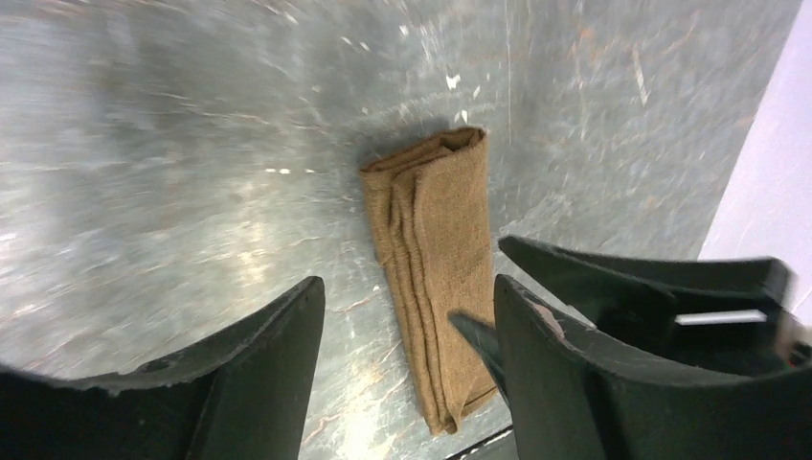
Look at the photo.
**Is the cloth at (424, 182) within a radius of 6.4 cm around the gripper fingertips?**
no

